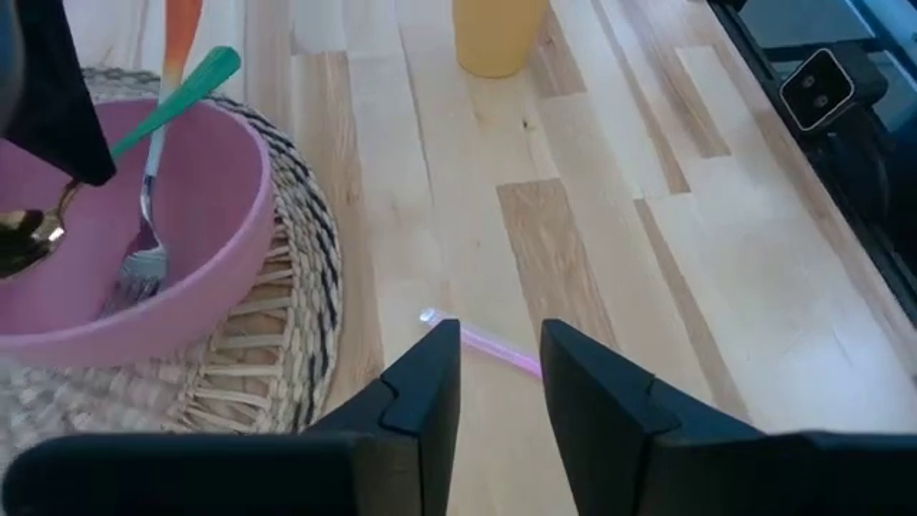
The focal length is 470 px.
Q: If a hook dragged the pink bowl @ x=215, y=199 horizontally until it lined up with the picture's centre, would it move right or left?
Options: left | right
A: right
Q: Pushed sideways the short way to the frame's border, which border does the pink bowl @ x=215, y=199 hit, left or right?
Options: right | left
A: left
